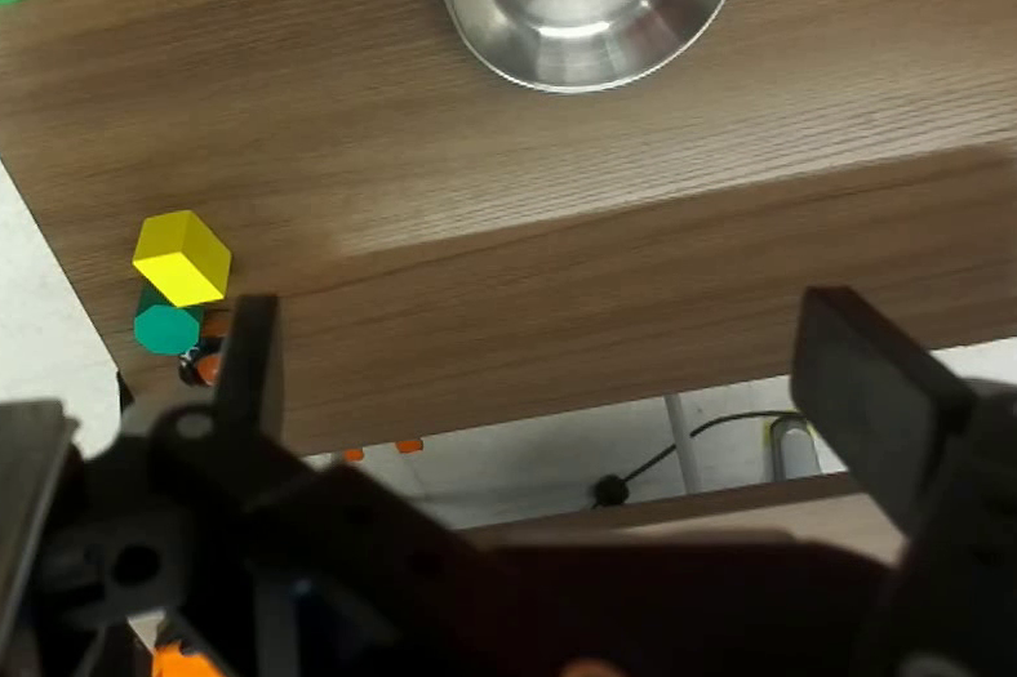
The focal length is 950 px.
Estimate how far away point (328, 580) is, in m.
0.08
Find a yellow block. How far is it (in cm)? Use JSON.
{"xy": [181, 258], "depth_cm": 51.0}
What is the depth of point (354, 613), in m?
0.08
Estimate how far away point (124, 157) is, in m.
0.51
